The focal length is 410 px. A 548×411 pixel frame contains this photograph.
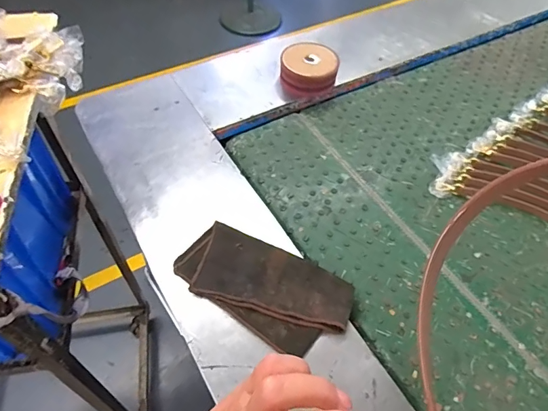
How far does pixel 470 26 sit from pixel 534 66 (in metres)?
0.191

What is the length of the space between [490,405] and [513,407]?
3.1 centimetres

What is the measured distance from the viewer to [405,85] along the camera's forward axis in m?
0.938

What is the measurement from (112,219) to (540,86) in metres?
1.175

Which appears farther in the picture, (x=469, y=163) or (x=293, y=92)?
(x=293, y=92)

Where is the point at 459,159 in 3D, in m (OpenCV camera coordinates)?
(0.349, -0.087, 0.767)

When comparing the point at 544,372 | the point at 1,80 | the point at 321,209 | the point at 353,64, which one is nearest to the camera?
the point at 1,80

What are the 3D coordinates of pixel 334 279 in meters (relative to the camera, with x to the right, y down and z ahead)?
(0.089, 0.110, 0.601)

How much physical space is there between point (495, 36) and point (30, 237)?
1168 mm

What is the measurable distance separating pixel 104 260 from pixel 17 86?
1.036 metres

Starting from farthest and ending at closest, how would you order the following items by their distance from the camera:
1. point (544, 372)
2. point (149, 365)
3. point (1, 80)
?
point (149, 365), point (544, 372), point (1, 80)

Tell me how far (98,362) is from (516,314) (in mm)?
1231

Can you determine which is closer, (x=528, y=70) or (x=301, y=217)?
(x=301, y=217)

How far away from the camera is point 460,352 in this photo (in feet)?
1.862

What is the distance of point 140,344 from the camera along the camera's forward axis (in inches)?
51.72

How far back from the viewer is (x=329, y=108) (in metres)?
0.874

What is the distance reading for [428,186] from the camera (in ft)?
2.447

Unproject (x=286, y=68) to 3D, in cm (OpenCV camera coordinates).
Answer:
(2.6, -28.3, 85.7)

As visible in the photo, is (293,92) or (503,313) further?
(293,92)

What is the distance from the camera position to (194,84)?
0.887 metres

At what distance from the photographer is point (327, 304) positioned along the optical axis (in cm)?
57.2

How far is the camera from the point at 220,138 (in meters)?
0.814

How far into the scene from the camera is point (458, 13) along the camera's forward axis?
109.3 cm
